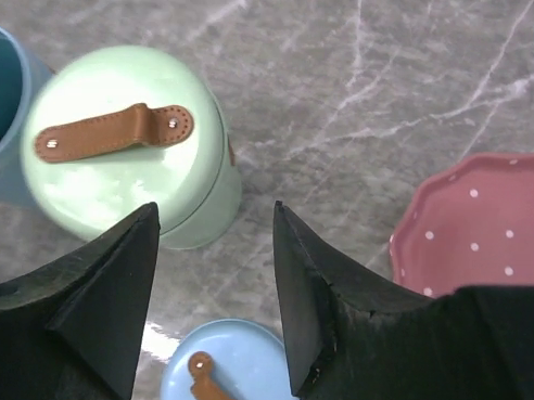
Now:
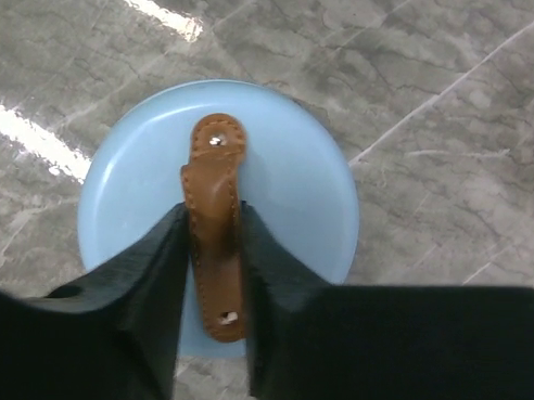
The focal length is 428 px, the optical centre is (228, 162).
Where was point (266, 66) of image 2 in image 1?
[242, 311]
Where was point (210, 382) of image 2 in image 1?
out of view
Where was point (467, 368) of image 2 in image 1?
on the gripper
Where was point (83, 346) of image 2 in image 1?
on the gripper
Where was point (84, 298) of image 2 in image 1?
on the gripper
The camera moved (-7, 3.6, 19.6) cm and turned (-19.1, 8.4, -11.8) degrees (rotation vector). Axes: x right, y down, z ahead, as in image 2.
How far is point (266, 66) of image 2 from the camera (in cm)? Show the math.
Same point in image 1: (242, 311)
Lens distortion: small
With the camera's turn undone = (242, 311) rotated by (19.1, -8.4, 11.8) degrees = (165, 157)
Shift in x = 165 − 266 = -101 px
Pixels from centre = 165 − 228 = -63 px
Depth = (focal length × move right − pixels from centre × move ahead) ÷ shift = (428 × (-7) − (-63) × 19.6) ÷ (-101) = (-2996 − (-1234.8)) ÷ (-101) = -1761.2 ÷ (-101) = 17.4 cm
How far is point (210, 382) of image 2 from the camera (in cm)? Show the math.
Same point in image 1: out of view, so can't triangulate
Depth by eye ≈ 18.5 cm
